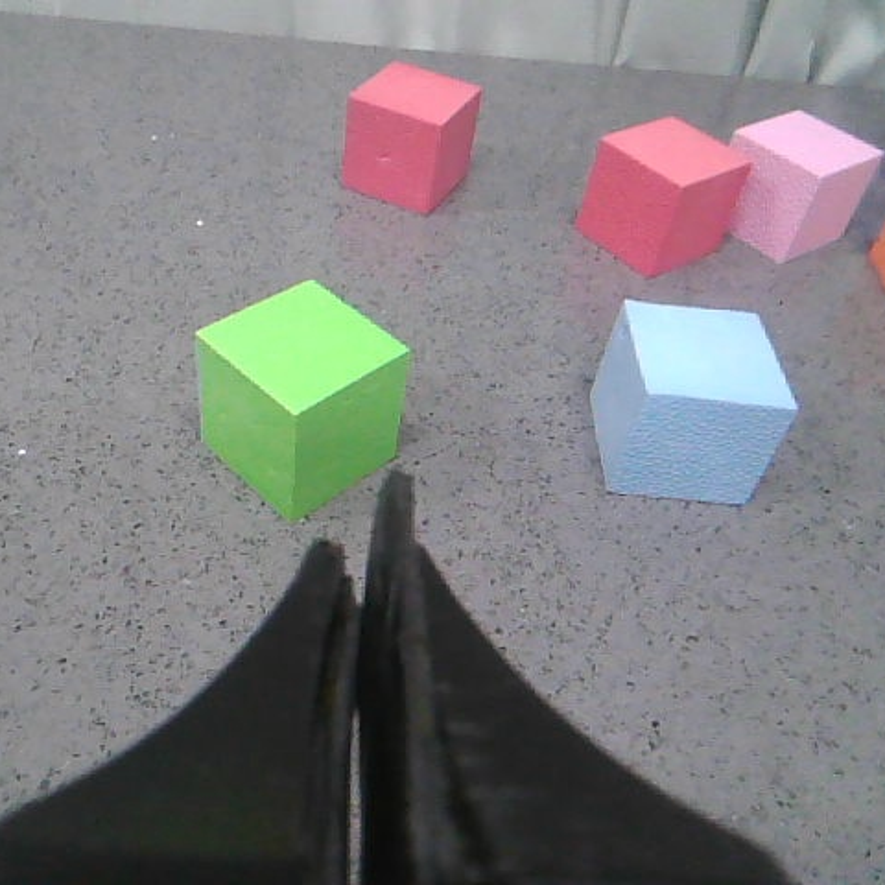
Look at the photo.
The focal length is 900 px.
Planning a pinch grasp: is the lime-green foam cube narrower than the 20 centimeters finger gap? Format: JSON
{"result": true}
